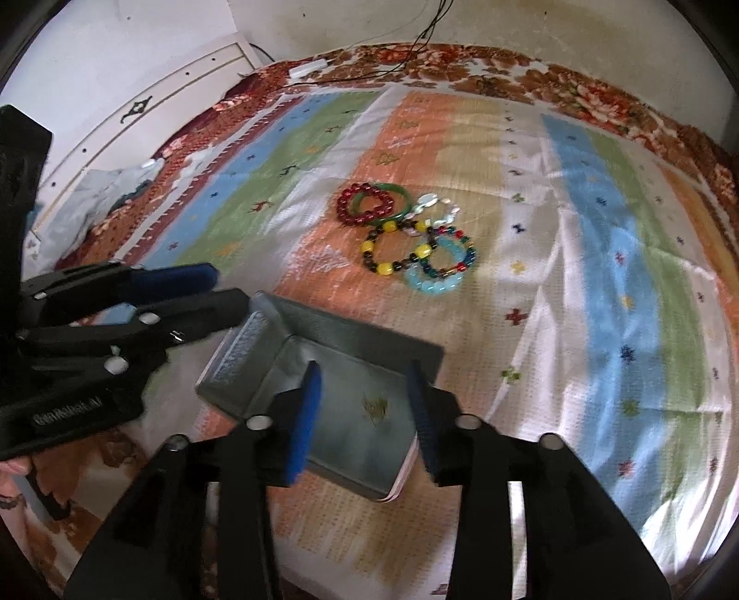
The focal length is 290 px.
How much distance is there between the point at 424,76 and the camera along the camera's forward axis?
0.60 metres

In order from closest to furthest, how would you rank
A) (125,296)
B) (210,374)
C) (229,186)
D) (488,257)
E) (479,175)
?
(125,296), (210,374), (488,257), (479,175), (229,186)

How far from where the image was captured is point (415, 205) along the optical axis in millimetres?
319

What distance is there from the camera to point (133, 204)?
1.518ft

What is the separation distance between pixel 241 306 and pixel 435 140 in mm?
424

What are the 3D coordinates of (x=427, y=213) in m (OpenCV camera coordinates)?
(0.068, -0.102, 0.310)

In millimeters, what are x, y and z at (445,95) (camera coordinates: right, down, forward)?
(178, -481, 515)

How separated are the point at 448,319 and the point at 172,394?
0.905ft

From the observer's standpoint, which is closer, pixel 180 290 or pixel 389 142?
pixel 180 290

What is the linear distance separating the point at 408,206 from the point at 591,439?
1.013 feet

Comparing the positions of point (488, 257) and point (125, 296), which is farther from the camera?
point (488, 257)

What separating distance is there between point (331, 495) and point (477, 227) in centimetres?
28.8

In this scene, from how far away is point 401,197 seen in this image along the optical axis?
13.07 inches

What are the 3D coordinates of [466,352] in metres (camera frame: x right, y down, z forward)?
(0.079, 0.041, 0.217)

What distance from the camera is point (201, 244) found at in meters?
0.34

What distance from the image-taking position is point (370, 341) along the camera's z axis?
0.18 metres

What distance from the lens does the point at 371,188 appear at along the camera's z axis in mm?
338

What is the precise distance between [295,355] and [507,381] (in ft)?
0.57

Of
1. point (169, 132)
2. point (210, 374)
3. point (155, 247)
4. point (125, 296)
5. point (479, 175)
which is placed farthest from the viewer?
point (169, 132)

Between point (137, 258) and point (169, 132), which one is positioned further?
point (169, 132)

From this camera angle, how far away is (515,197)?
0.30 metres

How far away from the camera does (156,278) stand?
118 mm

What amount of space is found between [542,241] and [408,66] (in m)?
0.76
